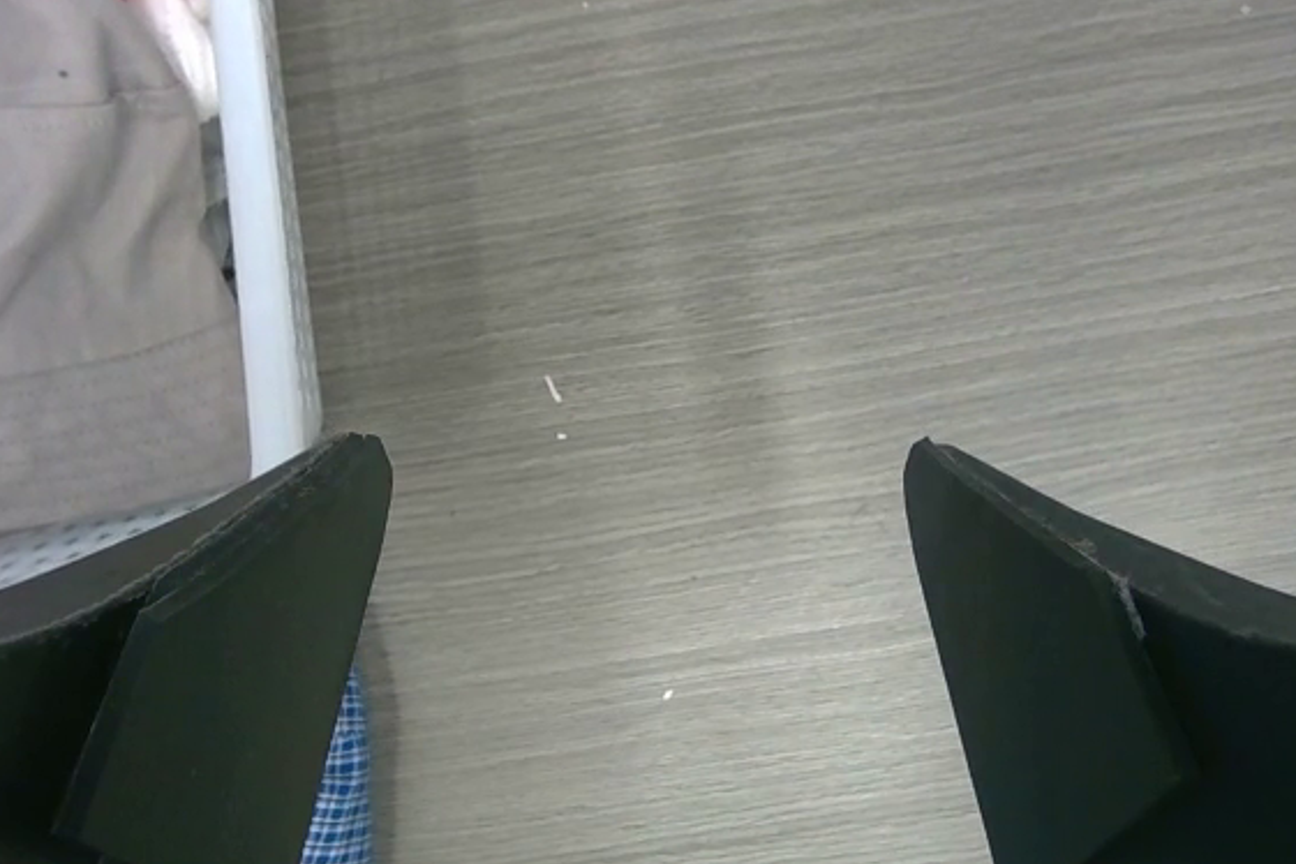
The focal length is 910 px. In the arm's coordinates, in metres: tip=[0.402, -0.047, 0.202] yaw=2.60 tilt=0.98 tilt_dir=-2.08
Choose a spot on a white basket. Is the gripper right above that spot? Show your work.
White basket: at (285, 414)
Where the gripper would land: (675, 448)
Offset right in the picture: about -0.097 m
Offset up in the picture: about 0.010 m
Picture right, in the arm's axes = (cos(yaw), sin(yaw)) = (cos(2.60), sin(2.60)) = (-0.857, 0.516)
Picture up, in the arm's axes = (-sin(yaw), cos(yaw)) = (-0.516, -0.857)
Move = offset right * picture right + offset up * picture up = -0.097 * (-0.857, 0.516) + 0.010 * (-0.516, -0.857) = (0.078, -0.059) m
Target = tip + move = (0.402, -0.047) + (0.078, -0.059) = (0.480, -0.106) m
Length of the move = sqrt(0.078^2 + (-0.059)^2) = 0.098 m
Lined up (within 0.02 m)? 0.098 >= 0.02, so no
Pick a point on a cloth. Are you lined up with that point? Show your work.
Cloth: at (86, 396)
Where the gripper would land: (675, 448)
Offset right in the picture: about -0.177 m
Offset up in the picture: about 0.017 m
Picture right, in the arm's axes = (cos(yaw), sin(yaw)) = (cos(2.60), sin(2.60)) = (-0.857, 0.516)
Picture up, in the arm's axes = (-sin(yaw), cos(yaw)) = (-0.516, -0.857)
Move = offset right * picture right + offset up * picture up = -0.177 * (-0.857, 0.516) + 0.017 * (-0.516, -0.857) = (0.143, -0.106) m
Target = tip + move = (0.402, -0.047) + (0.143, -0.106) = (0.545, -0.153) m
Length of the move = sqrt(0.143^2 + (-0.106)^2) = 0.178 m
Lined up (within 0.02 m)? 0.178 >= 0.02, so no
